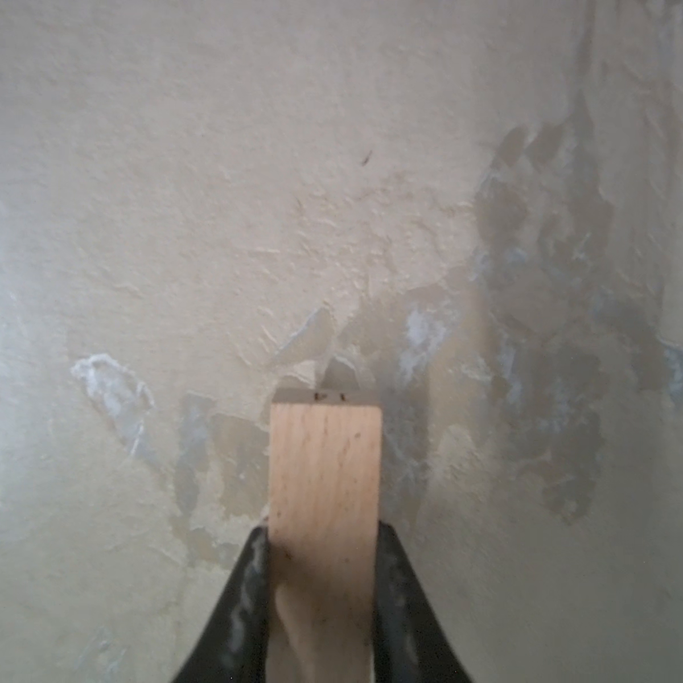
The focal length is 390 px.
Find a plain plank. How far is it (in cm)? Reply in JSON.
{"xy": [326, 425], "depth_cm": 8.5}
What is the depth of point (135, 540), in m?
0.110
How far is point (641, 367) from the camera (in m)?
0.138
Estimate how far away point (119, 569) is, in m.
0.110
